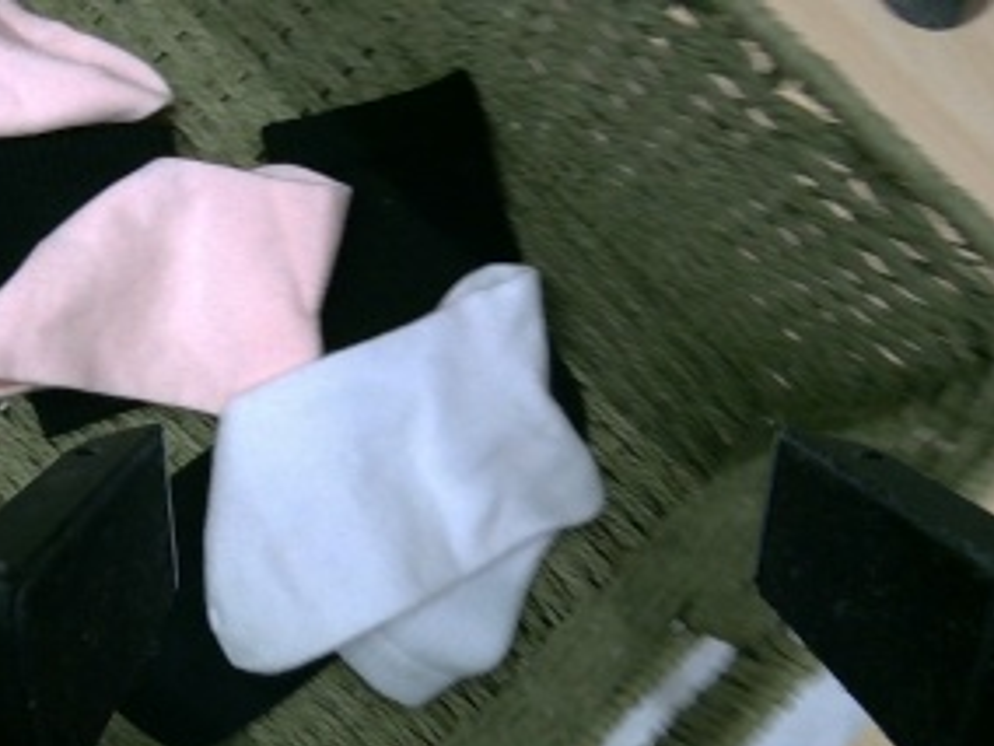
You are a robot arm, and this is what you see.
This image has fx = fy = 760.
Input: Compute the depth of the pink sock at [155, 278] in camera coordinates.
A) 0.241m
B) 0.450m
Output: A
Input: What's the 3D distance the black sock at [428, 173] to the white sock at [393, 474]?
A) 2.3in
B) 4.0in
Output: B
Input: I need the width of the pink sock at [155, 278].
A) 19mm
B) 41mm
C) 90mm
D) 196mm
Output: C
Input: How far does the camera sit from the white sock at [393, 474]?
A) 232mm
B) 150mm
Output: A
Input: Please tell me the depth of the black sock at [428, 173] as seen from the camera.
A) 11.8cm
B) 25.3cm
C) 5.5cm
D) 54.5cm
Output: B
